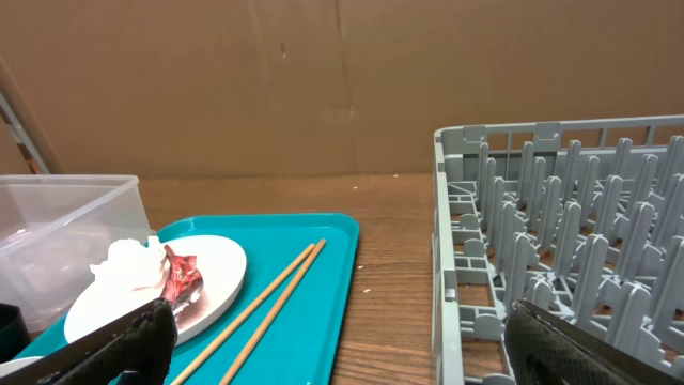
From the lens, the point at 453,357 is about 16.6 centimetres away.
In the comparison between the chopsticks at 279,304 and the point at 193,42, the closer to the camera is the chopsticks at 279,304.
The chopsticks at 279,304 and the point at 538,112 are 47.0 centimetres apart.
The segment joining the point at 472,112 and the point at 193,42 has a length of 48.9 centimetres.
The z-distance from the camera to the point at 472,112 is 55.0 centimetres.
Taking depth into account, the point at 398,135 and the point at 453,357 are 46.4 centimetres apart.
